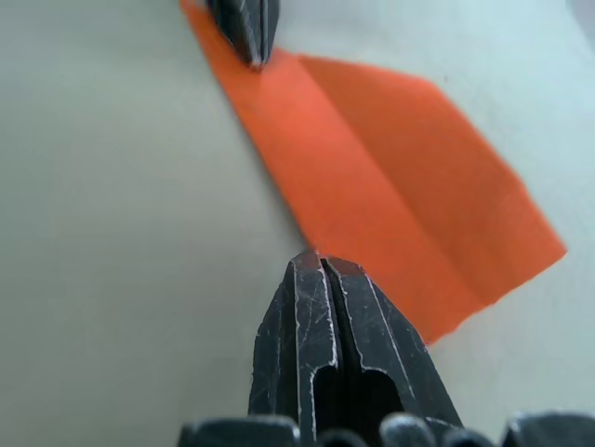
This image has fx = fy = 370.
From the surface at x=407, y=347 to the surface at x=192, y=162 it is 84 millimetres.
Out of the surface at x=460, y=100 and the surface at x=192, y=162, closest to the camera is the surface at x=192, y=162.
Relative to the camera, the surface at x=248, y=54 sits at a depth of 142 millimetres.
